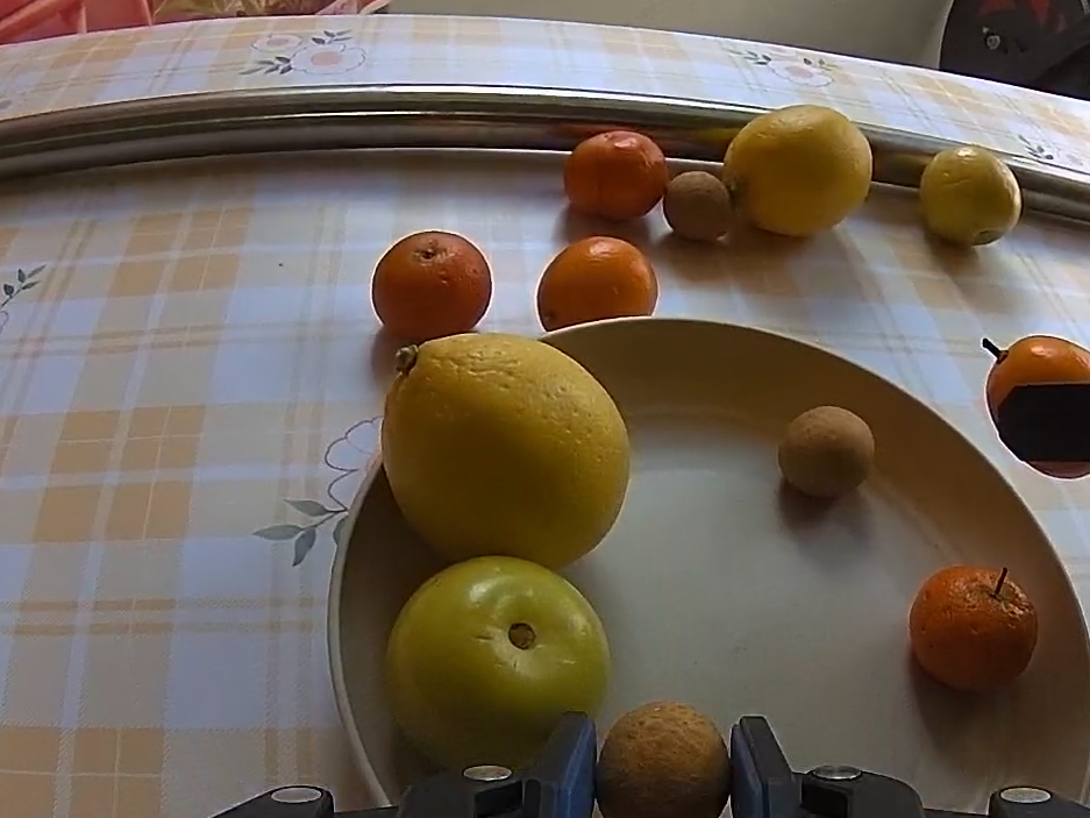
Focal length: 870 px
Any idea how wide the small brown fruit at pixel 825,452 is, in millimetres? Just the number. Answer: 28
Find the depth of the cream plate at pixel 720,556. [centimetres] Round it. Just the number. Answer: 24
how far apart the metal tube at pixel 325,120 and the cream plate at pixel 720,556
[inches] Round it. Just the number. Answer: 9
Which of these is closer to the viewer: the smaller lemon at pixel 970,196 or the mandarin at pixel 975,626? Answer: mandarin
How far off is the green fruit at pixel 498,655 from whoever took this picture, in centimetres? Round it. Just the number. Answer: 17
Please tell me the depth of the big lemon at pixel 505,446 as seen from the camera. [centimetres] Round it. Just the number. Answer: 18
